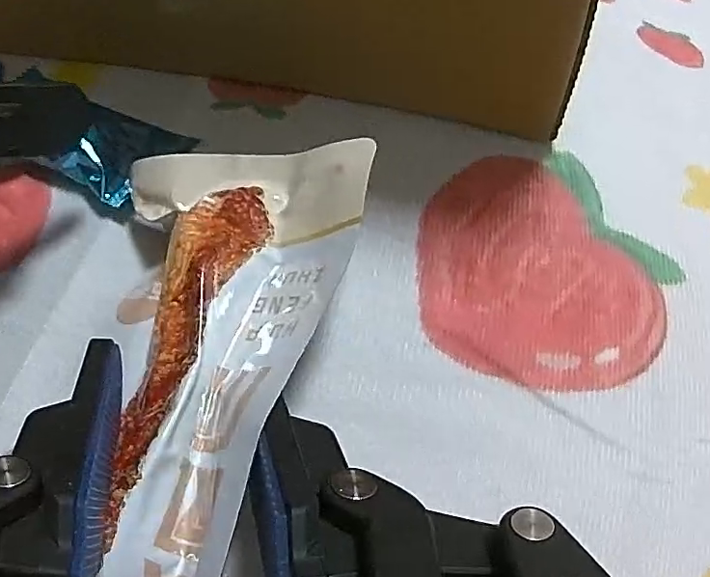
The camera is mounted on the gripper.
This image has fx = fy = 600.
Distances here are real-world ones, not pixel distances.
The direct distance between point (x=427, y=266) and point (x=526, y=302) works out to 0.028 metres.
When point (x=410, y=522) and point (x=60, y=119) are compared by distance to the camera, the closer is point (x=410, y=522).
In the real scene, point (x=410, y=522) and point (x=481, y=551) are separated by 0.013 metres, point to point.
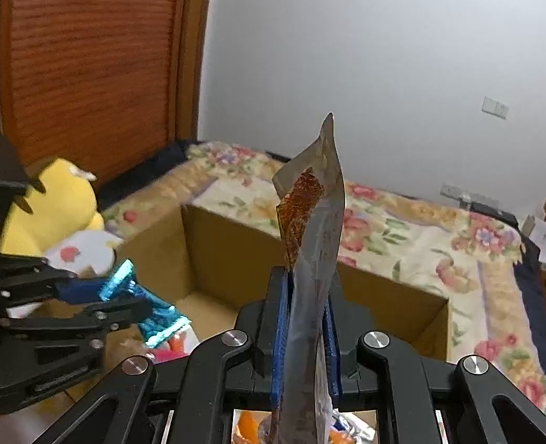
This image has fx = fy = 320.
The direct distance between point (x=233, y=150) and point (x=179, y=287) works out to 1.083 metres.
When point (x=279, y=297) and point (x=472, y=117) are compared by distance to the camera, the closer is point (x=279, y=297).
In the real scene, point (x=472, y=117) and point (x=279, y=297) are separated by 2.016 metres, point to point.
